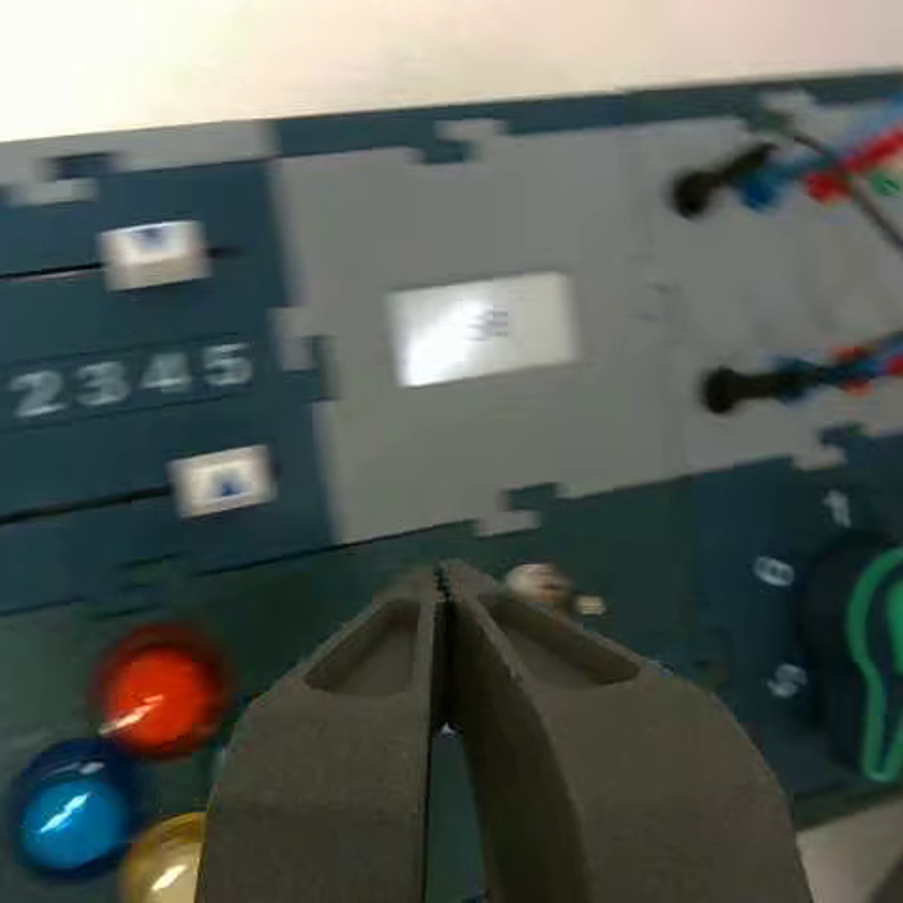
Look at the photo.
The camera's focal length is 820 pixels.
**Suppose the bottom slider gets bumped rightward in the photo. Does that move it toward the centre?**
yes

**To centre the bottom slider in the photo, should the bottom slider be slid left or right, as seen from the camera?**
right

